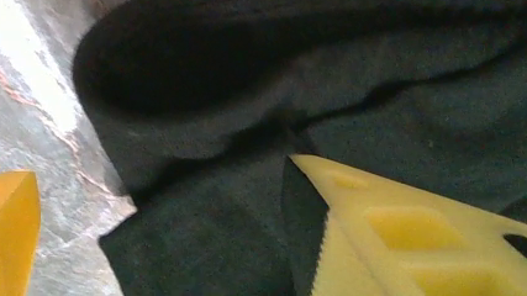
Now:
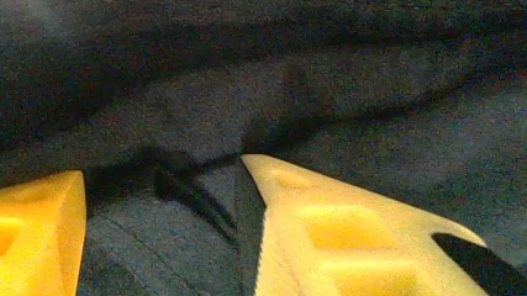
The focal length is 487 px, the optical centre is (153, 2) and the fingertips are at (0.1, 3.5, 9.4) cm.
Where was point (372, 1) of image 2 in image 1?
out of view
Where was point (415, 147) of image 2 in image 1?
[473, 100]
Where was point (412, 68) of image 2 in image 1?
[474, 41]
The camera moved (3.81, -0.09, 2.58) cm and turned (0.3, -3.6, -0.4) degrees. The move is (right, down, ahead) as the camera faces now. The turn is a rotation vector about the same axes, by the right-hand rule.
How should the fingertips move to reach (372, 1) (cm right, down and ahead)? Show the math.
In image 1: out of view, so can't triangulate
Depth: about 8.2 cm
Right of the camera = (x - centre x) * depth / focal length = (372 - 153) * 8.2 / 487 = 3.7 cm
Down from the camera = (y - centre y) * depth / focal length = (1 - 2) * 8.2 / 487 = 0.0 cm
From the fingertips = (right, down, depth) - fingertips = (3.7, 0.0, 8.2) - (0.1, 3.5, 9.4) = (3.6, -3.5, -1.2) cm
Between the fingers? no
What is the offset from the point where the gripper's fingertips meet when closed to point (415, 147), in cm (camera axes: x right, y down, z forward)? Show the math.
In image 1: (473, 100)
Lens distortion: small
Without the rotation = (473, 100) rotated by (-0.3, 3.6, 0.4) degrees = (518, 110)
Disparity in x = 518 - 415 = 103 px
Pixels from centre = 518 - 153 = 365 px
Depth = (focal length * move right - pixels from centre * move ahead) / disparity = (487 * 3.81 - 365 * 2.58) / 103 = (1855.47 - 941.7) / 103 = 913.77 / 103 = 8.9 cm
Right of the camera = (x - centre x) * depth / focal length = (415 - 153) * 8.9 / 487 = 4.8 cm
Down from the camera = (y - centre y) * depth / focal length = (147 - 2) * 8.9 / 487 = 2.6 cm
From the fingertips = (right, down, depth) - fingertips = (4.8, 2.6, 8.9) - (0.1, 3.5, 9.4) = (4.7, -0.9, -0.5) cm
Between the fingers? maybe
